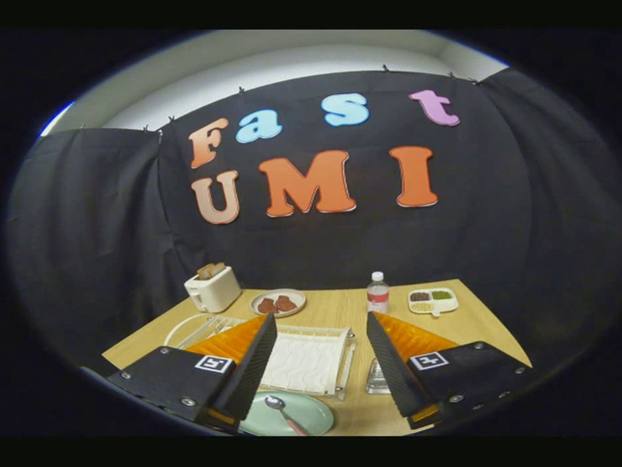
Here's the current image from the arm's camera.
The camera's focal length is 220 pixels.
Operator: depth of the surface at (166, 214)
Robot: 105.2 centimeters
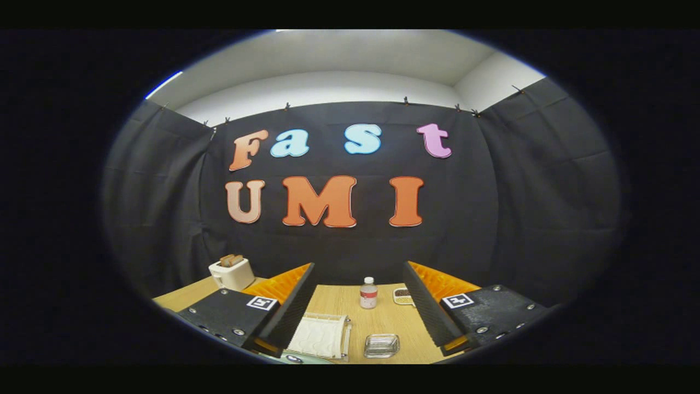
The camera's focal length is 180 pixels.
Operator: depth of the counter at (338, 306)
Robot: 61.0 centimeters
